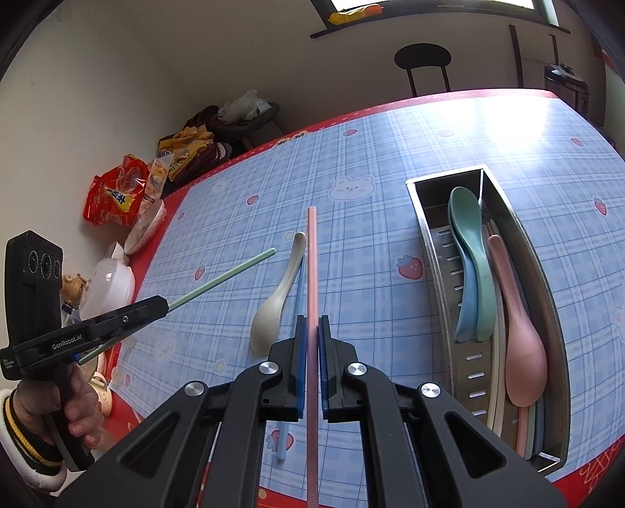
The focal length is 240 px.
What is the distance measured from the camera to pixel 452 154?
0.889 feet

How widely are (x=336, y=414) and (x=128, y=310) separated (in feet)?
0.588

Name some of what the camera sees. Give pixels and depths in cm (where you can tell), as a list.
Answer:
- steel utensil tray (434, 250): 17.5 cm
- pink spoon (519, 335)
- pink chopstick (311, 254): 14.4 cm
- teal spoon (466, 234): 18.7 cm
- beige spoon (279, 289): 26.4 cm
- tablecloth (390, 156): 32.2 cm

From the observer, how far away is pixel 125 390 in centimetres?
30.5

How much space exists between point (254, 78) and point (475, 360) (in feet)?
4.381

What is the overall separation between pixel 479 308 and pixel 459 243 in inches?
2.51

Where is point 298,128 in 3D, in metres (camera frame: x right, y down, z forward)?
(-0.069, -0.707, 1.158)

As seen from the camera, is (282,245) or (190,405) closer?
(190,405)

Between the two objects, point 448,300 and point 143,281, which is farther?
point 143,281

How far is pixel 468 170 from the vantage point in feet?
0.651

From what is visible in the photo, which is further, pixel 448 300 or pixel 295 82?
pixel 295 82

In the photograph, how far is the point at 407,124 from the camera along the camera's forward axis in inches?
13.94

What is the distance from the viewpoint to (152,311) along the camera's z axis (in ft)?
0.546

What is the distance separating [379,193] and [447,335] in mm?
205

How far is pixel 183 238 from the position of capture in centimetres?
47.5

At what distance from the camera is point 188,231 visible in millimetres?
480

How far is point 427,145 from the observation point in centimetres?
30.2

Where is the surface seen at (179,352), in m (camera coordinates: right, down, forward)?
(-0.192, 0.136, 0.294)
